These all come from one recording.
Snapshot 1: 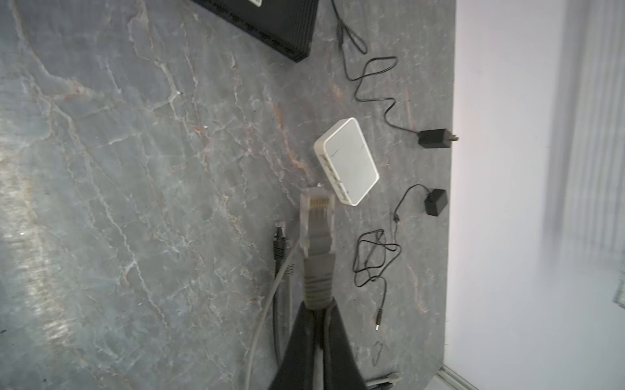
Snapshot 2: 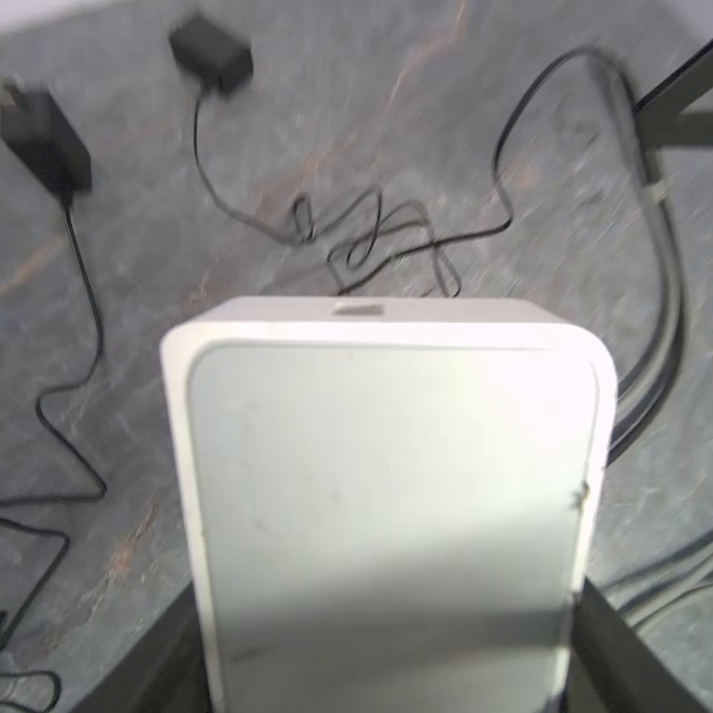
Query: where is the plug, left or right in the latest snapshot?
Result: Left.
